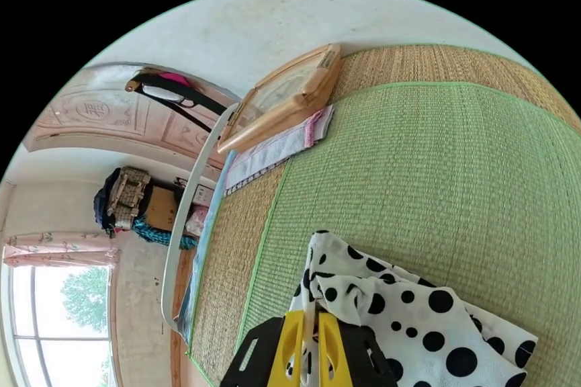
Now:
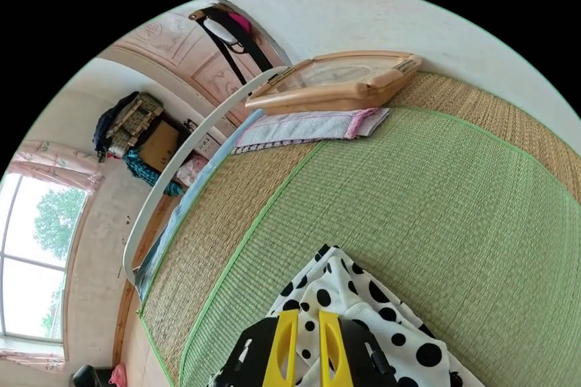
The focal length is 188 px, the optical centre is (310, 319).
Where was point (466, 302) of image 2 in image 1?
[458, 243]
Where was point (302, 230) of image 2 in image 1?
[298, 238]
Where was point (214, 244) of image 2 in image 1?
[235, 276]
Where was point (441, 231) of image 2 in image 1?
[411, 190]
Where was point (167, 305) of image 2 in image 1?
[210, 339]
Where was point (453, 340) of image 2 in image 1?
[457, 283]
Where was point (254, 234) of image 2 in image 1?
[262, 256]
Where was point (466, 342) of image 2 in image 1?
[472, 281]
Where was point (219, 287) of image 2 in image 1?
[247, 309]
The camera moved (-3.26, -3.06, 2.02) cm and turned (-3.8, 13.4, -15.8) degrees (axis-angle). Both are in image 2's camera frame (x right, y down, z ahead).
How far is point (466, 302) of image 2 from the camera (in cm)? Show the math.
In image 1: (458, 243)
Lens distortion: too large to triangulate
Depth ~ 15.4 cm
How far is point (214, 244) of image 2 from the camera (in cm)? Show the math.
In image 1: (235, 276)
Lens distortion: too large to triangulate
Depth ~ 31.4 cm
